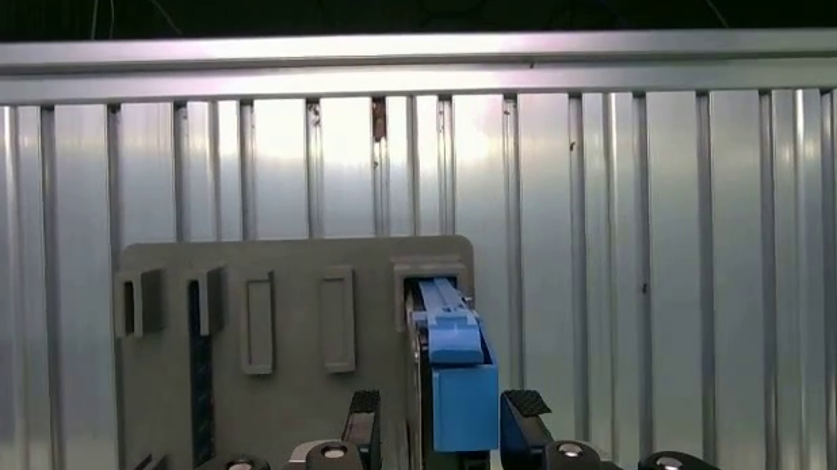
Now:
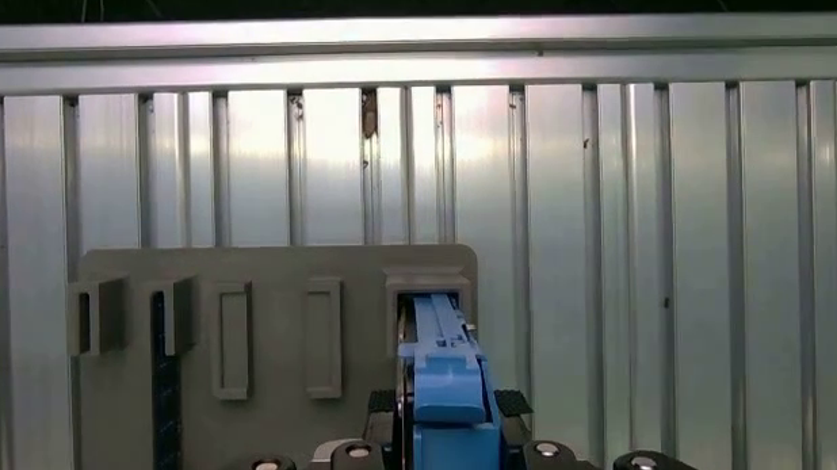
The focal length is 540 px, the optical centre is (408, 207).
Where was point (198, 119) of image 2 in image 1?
[227, 125]
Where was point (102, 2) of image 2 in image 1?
[112, 6]
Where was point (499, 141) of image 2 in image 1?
[494, 144]
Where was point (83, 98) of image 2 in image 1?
[124, 106]
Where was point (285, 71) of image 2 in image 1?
[304, 81]
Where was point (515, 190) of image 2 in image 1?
[508, 187]
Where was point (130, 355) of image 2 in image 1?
[168, 335]
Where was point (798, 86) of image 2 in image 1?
[761, 94]
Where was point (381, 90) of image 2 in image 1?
[389, 98]
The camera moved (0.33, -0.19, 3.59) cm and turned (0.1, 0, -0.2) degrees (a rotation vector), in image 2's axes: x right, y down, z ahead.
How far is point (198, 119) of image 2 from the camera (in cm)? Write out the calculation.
In image 1: (227, 125)
Lens distortion: small
Corrected for the turn = (227, 125) rotated by (-0.1, 0, 0.2) degrees = (227, 125)
Parallax in x = 227 - 198 = 29 px
Pixels from centre = 227 - 408 = -181 px
Depth = (focal length * move right - pixels from centre * move ahead) / parallax = (540 * 0.33 - (-181) * 3.59) / 29 = (178.2 - (-649.79)) / 29 = 827.99 / 29 = 28.6 cm
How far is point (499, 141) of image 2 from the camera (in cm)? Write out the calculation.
In image 1: (494, 144)
Lens distortion: small
Corrected for the turn = (494, 144) rotated by (-0.1, 0, 0.2) degrees = (494, 145)
Parallax in x = 494 - 499 = -5 px, too small to triangulate
Depth by eye ~ 29.1 cm
